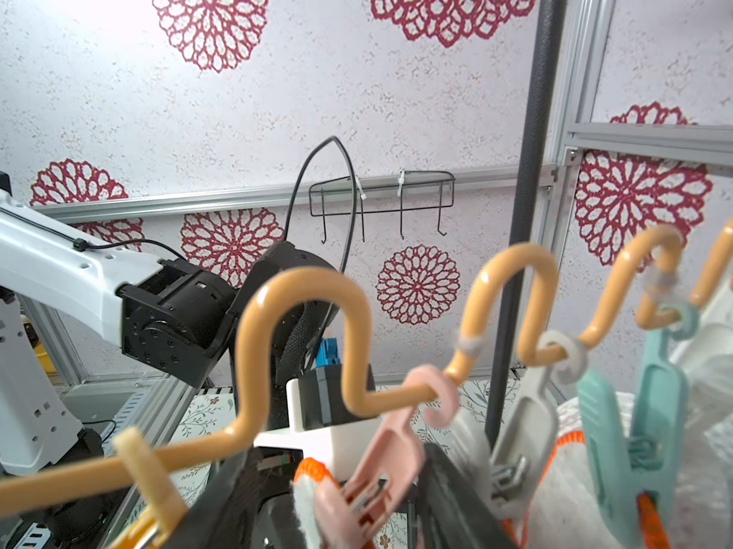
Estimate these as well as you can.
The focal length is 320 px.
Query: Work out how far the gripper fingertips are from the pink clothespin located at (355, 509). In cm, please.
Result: 1.8
